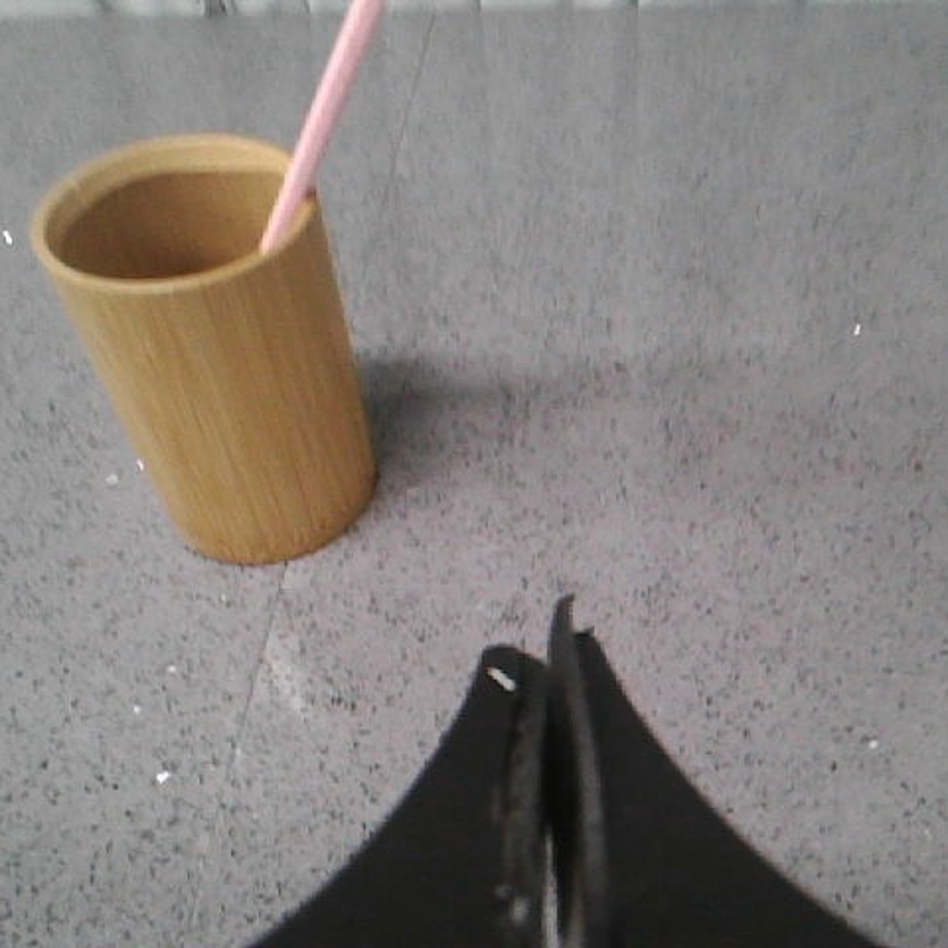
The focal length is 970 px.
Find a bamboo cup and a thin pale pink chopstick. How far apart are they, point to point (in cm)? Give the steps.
Bamboo cup: at (218, 344), depth: about 28.1 cm
Thin pale pink chopstick: at (344, 74), depth: about 26.2 cm
Gap across the image: about 8.1 cm
Depth gap = 28.1 - 26.2 = 1.9 cm
Total distance = sqrt(gap across the image^2 + depth gap^2) = sqrt(8.1^2 + 1.9^2) = 8.3 cm
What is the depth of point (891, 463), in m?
0.381
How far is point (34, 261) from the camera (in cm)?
49.5
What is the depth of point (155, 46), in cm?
65.2
